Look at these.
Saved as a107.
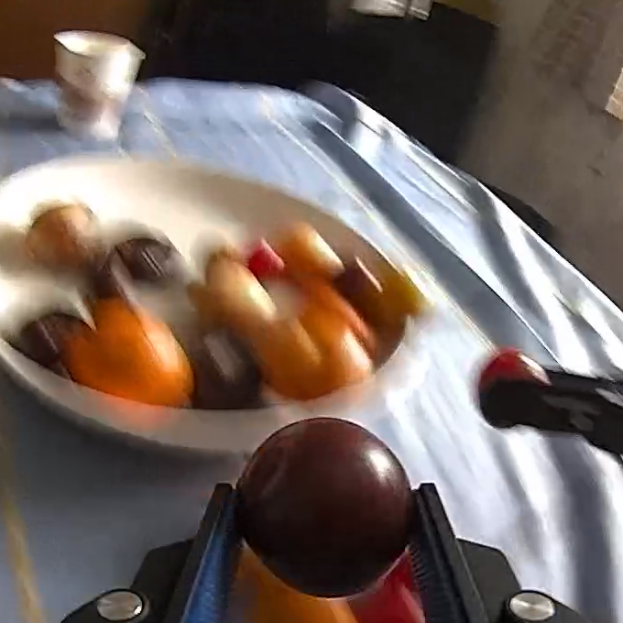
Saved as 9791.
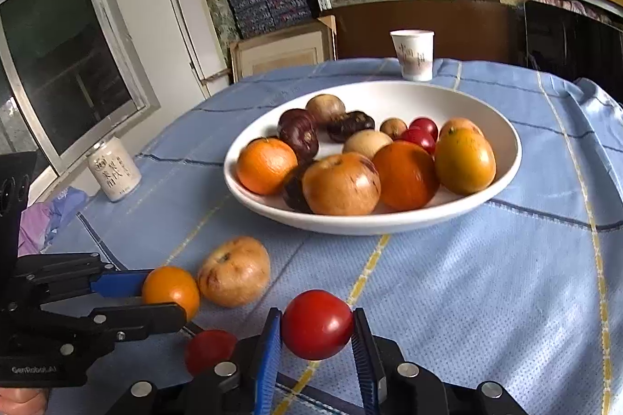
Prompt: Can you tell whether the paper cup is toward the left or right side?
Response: right

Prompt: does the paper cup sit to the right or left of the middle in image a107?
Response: left

